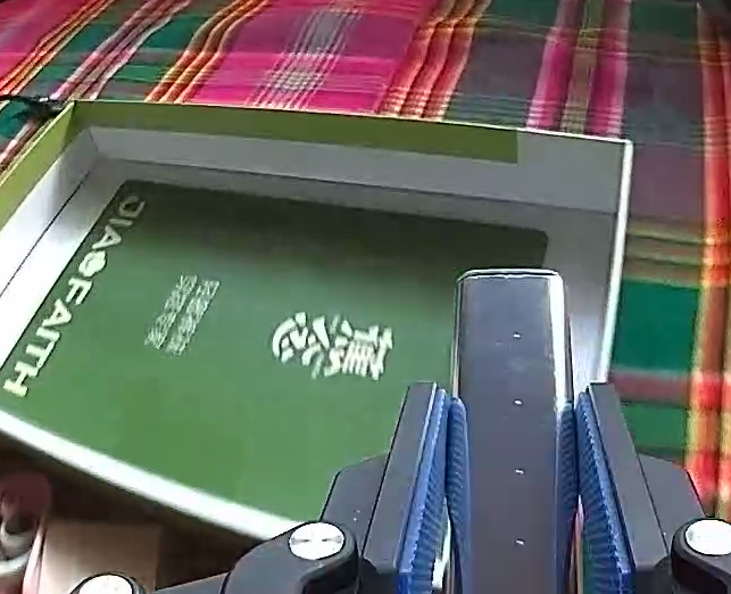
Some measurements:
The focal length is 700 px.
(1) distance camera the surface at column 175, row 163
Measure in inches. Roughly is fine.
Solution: 12 in, roughly.
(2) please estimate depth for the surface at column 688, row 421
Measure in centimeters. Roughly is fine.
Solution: It's about 19 cm away.
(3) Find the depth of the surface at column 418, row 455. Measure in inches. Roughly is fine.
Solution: The camera is 4 in from the surface at column 418, row 455.
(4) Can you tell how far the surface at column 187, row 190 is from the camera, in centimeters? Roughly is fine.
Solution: It's about 29 cm away.
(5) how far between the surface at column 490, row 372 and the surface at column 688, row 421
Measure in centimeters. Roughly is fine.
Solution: I get 10 cm.
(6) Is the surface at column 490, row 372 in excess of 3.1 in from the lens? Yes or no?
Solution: Yes.
